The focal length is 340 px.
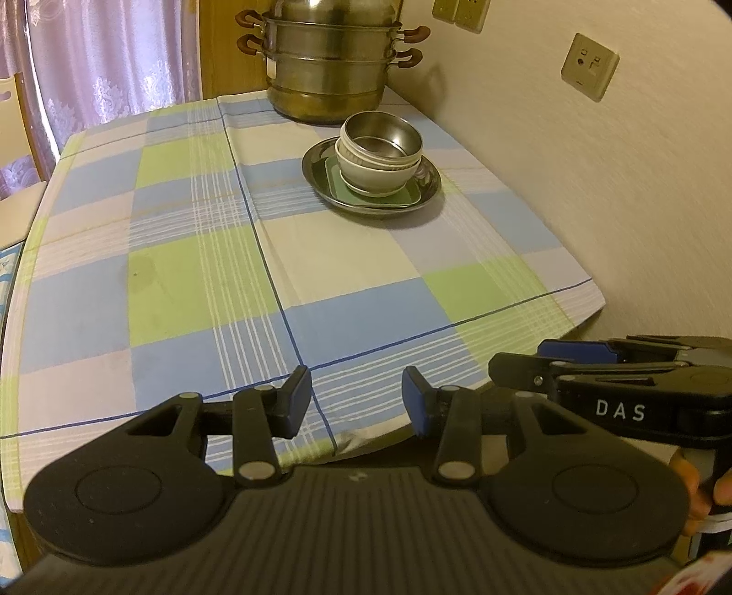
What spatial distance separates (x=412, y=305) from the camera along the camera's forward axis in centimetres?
39.3

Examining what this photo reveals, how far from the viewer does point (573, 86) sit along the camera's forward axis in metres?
0.391

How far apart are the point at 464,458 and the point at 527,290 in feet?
1.401

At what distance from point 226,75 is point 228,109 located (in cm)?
11.6

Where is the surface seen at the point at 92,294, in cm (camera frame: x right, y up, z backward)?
(-33.1, -0.6, -33.3)

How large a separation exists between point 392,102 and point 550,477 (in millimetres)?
881

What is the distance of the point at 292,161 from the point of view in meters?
0.545

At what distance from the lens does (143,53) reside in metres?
1.044

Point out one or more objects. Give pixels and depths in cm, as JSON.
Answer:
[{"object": "stacked dishes", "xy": [372, 183], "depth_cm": 46.1}]

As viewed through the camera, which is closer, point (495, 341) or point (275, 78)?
point (495, 341)

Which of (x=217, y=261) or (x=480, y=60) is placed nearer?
(x=217, y=261)

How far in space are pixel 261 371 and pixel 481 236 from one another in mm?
364

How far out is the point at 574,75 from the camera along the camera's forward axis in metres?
0.378

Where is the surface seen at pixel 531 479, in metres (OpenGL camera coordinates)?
(0.034, -0.037, -0.052)

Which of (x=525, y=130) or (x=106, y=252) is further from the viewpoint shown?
(x=525, y=130)

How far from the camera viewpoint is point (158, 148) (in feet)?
1.767

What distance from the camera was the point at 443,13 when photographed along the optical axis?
1.857 feet

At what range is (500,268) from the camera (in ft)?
1.481
